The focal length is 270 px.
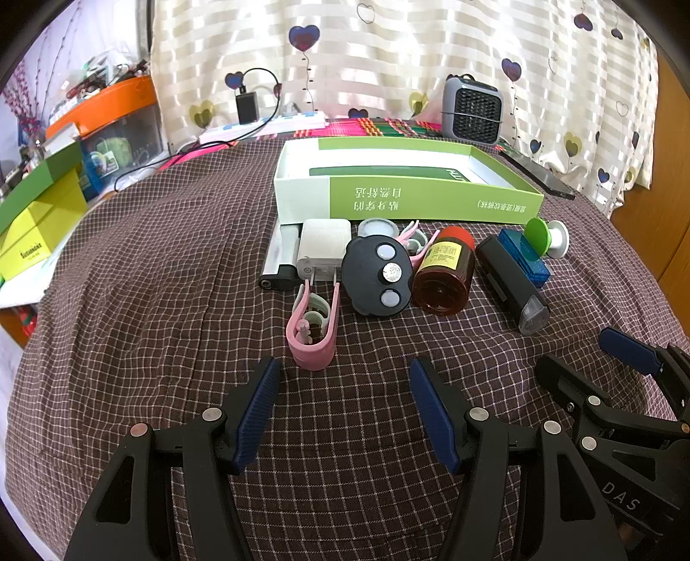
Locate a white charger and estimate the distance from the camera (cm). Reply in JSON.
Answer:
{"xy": [321, 248], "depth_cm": 15.4}

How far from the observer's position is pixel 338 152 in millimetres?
279

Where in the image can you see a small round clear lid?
[377, 227]

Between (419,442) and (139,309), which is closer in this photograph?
(419,442)

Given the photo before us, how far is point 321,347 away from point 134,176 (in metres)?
0.548

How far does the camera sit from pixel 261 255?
0.570 feet

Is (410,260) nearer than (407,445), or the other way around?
(407,445)

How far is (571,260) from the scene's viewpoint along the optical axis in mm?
178

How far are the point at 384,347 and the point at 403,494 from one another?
7.1 cm

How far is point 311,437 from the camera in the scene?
3.91 inches

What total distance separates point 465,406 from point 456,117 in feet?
1.522

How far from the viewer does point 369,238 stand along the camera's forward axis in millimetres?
145

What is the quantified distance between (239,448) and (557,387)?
5.41 inches

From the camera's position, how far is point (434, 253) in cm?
13.6

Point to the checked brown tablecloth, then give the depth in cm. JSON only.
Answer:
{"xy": [151, 302], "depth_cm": 15.0}

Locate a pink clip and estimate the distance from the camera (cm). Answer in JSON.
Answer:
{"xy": [313, 332], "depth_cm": 12.4}

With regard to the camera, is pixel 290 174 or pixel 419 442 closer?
pixel 419 442

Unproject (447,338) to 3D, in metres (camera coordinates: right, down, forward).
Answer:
(0.054, 0.024, 0.130)

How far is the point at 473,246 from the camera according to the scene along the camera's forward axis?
15.0cm

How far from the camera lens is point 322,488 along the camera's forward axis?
84 mm

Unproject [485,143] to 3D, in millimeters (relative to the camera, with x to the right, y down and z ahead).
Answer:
(257, -271, 376)
